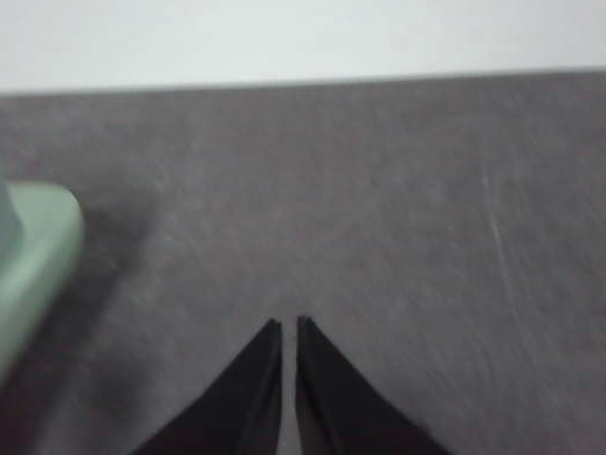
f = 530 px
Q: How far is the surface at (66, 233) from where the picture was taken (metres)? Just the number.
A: 0.305
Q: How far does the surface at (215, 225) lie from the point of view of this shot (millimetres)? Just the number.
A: 402
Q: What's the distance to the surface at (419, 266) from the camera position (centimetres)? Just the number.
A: 35.4
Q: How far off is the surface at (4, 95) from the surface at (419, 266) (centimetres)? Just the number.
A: 60.8
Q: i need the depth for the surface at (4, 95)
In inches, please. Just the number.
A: 26.8
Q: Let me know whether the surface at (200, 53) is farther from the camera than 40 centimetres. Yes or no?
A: yes
